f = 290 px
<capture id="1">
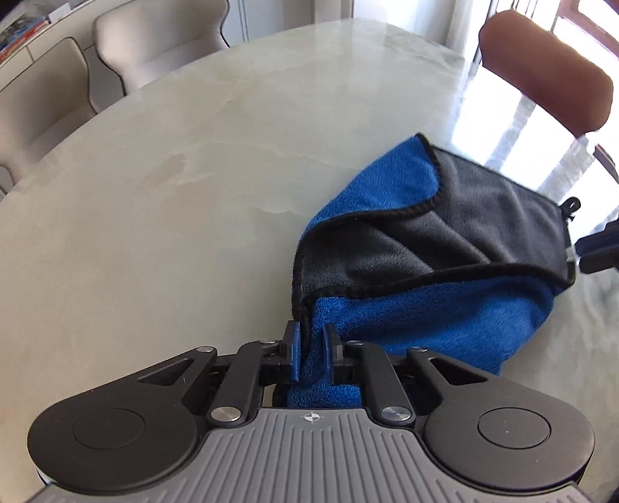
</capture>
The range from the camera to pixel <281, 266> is 8.1 inches.
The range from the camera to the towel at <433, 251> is 7.6 inches.
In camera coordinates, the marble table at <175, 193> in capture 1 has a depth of 9.5 inches.
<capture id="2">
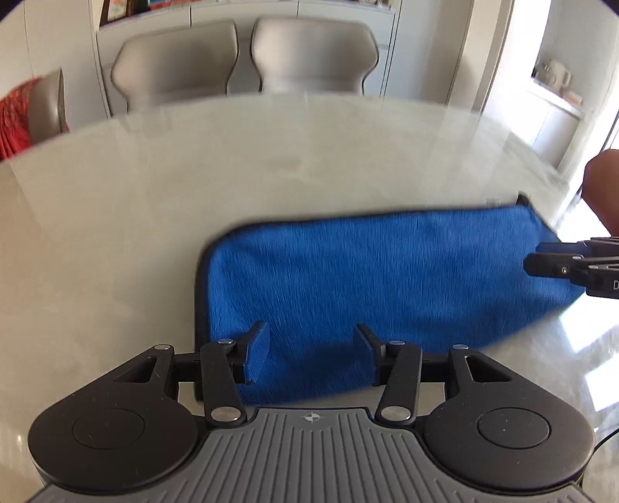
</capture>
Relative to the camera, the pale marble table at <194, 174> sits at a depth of 11.0 inches.
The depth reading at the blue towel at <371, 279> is 7.5 inches.
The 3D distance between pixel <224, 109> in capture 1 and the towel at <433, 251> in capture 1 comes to 10.9 inches.
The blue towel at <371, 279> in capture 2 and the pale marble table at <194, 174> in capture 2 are 8.4 inches apart.
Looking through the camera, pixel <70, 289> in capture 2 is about 7.0 inches away.
